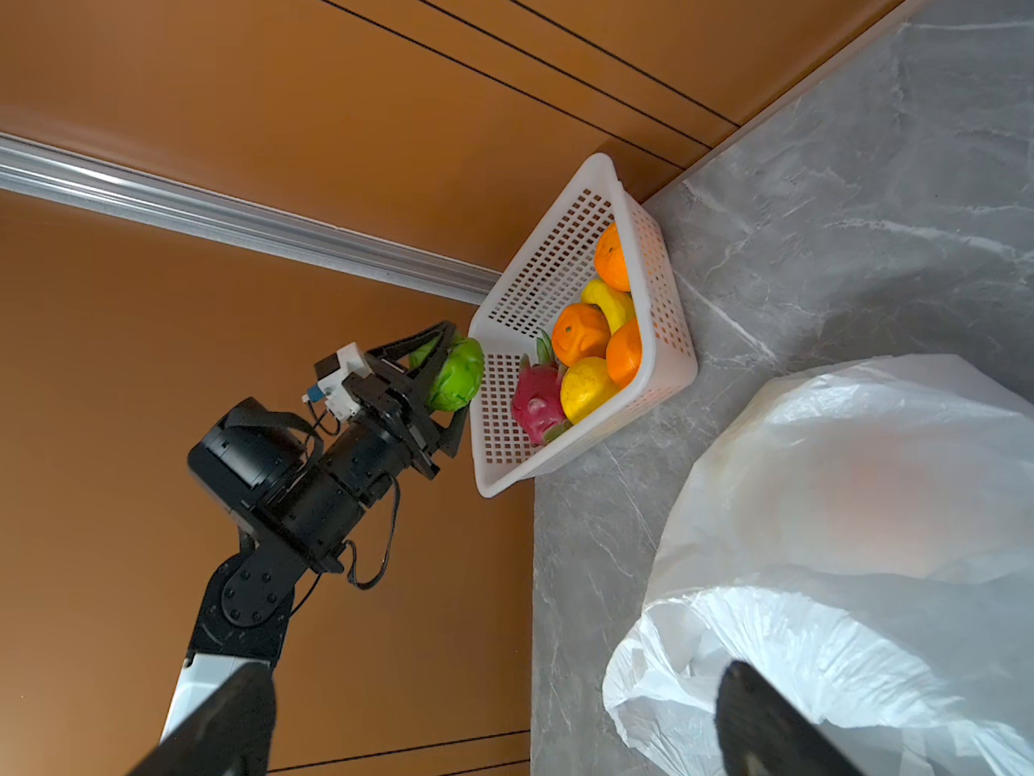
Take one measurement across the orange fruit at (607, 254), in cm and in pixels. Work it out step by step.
Real size ≈ 5.9 cm
Edge pixels: (603, 234), (615, 289)
Apparent size = √((615 − 603)² + (289 − 234)²) = 56 px
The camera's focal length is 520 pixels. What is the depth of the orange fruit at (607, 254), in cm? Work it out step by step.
Depth = focal length × real size ÷ apparent size = 520 × 5.9 ÷ 56 = 54.8 cm
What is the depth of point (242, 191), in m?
0.662
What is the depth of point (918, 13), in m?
0.375
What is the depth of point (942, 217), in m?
0.344
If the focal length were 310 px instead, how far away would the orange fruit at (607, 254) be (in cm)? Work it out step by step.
Depth = focal length × real size ÷ apparent size = 310 × 5.9 ÷ 56 = 32.7 cm
